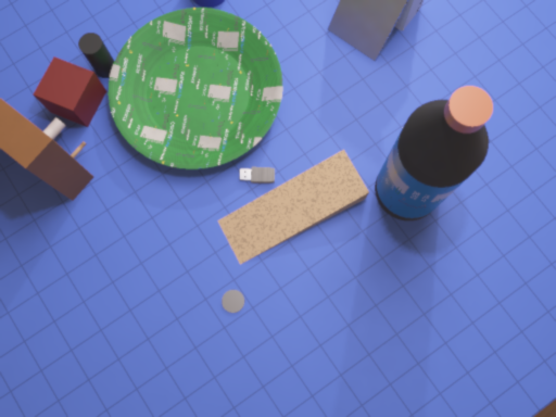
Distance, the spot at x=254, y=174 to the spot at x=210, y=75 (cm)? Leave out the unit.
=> 12.5
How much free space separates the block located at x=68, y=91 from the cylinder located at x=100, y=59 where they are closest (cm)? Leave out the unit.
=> 1.2
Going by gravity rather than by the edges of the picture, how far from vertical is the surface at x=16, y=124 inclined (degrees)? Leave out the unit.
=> 90
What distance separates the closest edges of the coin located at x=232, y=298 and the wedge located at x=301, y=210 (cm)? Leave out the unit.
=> 2.6
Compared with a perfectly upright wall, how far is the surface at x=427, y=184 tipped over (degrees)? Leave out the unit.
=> 0
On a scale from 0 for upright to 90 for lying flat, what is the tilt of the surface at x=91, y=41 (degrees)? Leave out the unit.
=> 90
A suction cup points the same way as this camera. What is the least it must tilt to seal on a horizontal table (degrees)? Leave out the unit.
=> 14
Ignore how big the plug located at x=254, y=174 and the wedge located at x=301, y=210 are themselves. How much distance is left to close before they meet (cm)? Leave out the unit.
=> 0.8
